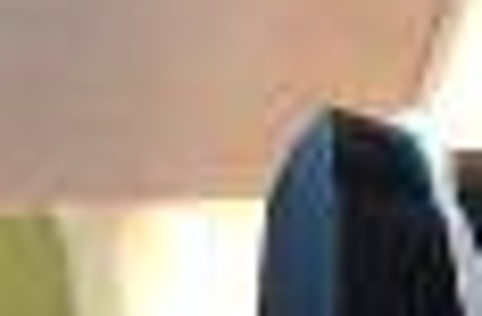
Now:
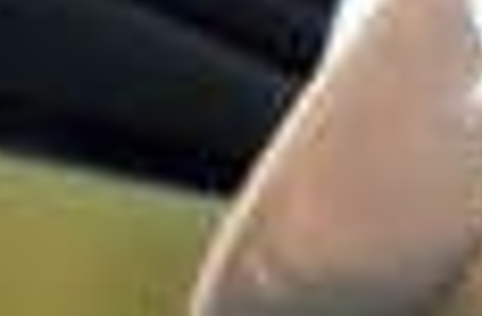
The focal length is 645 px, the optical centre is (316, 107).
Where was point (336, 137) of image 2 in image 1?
out of view
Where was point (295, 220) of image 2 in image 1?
out of view
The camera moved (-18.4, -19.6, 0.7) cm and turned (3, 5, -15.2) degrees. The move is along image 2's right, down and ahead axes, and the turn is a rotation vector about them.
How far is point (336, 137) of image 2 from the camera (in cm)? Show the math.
Match in image 1: out of view, so can't triangulate
Depth ≈ 27.5 cm
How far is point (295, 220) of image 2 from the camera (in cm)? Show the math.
Match in image 1: out of view, so can't triangulate
Depth ≈ 28.7 cm
